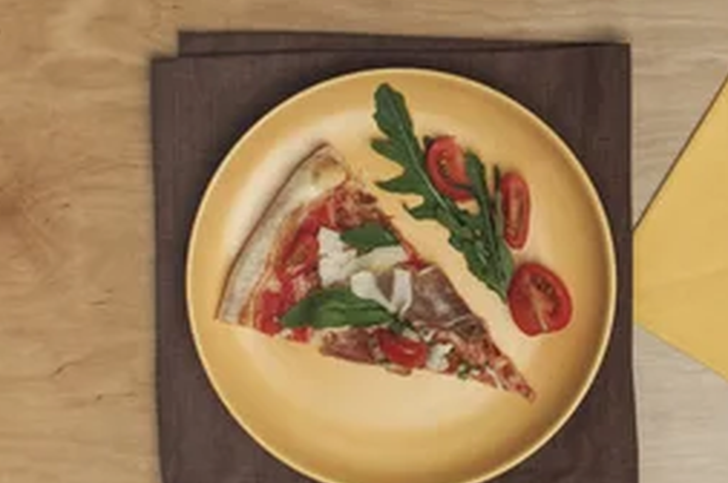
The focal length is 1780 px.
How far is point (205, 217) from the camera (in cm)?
87.5
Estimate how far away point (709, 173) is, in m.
0.894
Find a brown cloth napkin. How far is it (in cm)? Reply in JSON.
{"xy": [199, 148], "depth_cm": 88.5}
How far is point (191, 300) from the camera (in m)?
0.865
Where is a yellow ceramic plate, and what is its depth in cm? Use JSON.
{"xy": [366, 398], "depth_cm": 89.7}
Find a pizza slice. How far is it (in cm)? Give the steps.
Location: (355, 286)
Opposite edges: (254, 225), (533, 398)
Size in pixels = √((533 − 254)² + (398 − 225)²) = 328 px
Actual size ≈ 16.5 cm
Depth = focal length × actual size ÷ size in pixels = 1780 × 16.5 ÷ 328 = 89.5 cm
